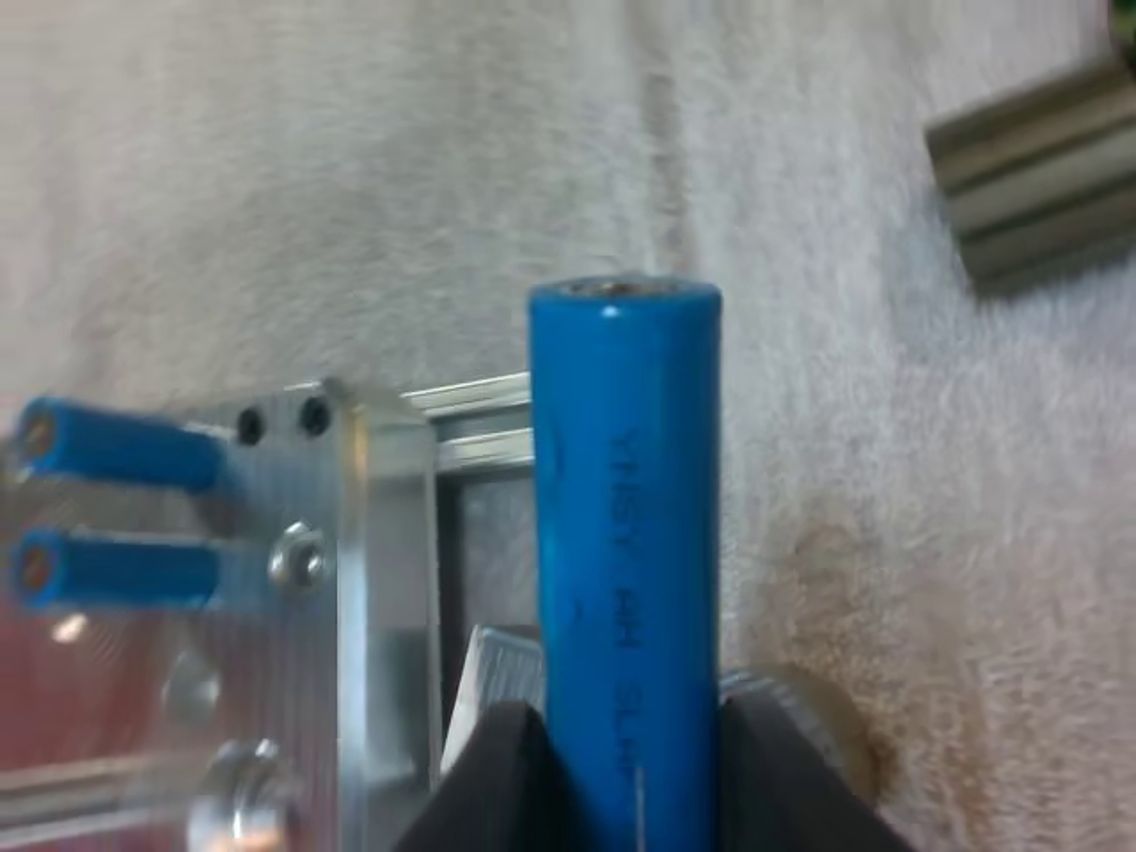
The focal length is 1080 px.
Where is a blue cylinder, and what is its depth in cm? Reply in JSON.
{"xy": [622, 347], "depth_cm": 7.5}
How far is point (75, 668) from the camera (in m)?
0.291
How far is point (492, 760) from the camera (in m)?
0.080
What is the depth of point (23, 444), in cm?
24.3
